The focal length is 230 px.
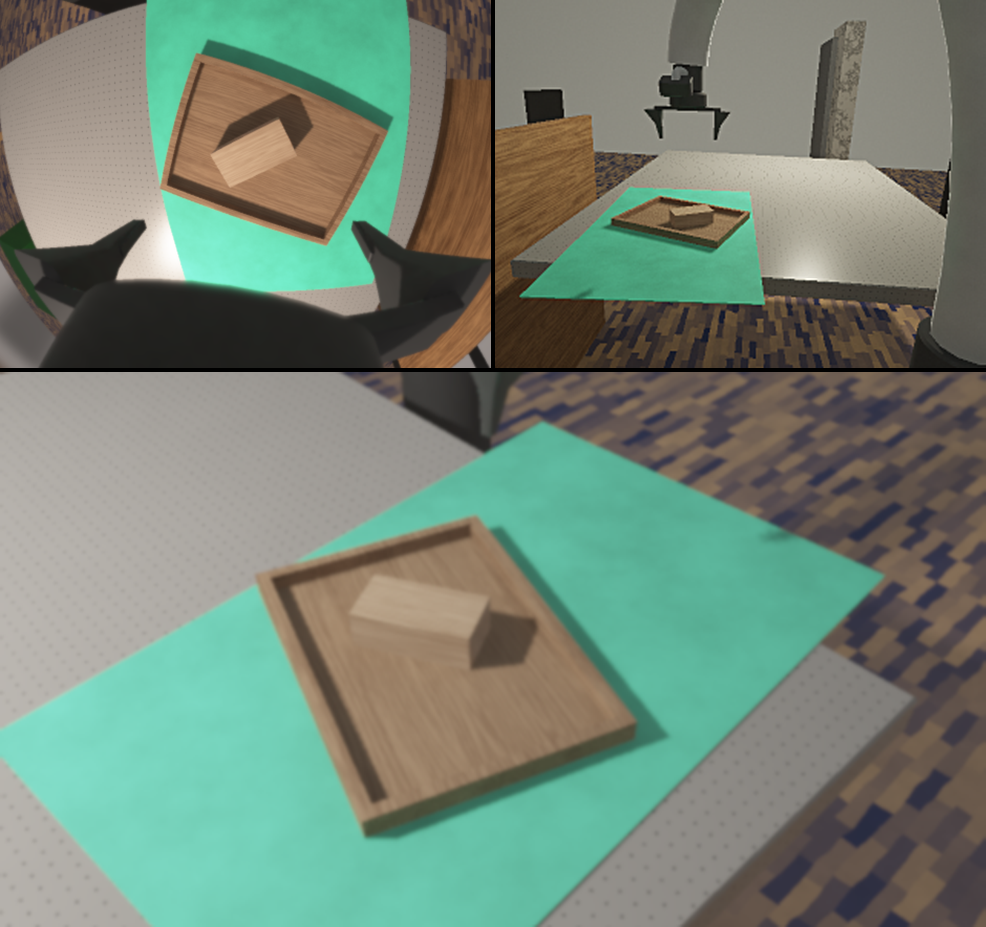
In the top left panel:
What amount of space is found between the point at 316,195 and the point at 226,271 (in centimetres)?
16.8

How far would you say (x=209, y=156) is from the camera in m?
0.246

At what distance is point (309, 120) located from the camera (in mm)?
220

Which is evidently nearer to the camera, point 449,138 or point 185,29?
point 185,29

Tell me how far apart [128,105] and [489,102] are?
0.698 m

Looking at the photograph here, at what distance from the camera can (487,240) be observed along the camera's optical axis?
0.287 m

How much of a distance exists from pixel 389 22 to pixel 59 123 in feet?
1.477

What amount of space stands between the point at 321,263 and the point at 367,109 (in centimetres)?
21.0

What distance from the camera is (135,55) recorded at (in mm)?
213

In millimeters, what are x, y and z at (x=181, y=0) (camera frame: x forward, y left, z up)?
(184, 75, 197)

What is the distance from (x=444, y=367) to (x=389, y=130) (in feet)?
2.214

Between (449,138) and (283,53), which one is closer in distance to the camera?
(283,53)

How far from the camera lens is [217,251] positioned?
0.298m

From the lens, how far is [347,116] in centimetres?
20.3

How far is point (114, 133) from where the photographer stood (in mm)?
251

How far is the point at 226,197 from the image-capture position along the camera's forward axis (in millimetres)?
262

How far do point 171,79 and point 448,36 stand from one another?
143.7 cm

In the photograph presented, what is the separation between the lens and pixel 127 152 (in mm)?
259

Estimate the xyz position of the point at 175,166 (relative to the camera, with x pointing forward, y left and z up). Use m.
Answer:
(0.254, 0.081, 0.020)

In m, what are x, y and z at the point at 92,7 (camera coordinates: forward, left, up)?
(0.278, 0.312, 0.340)
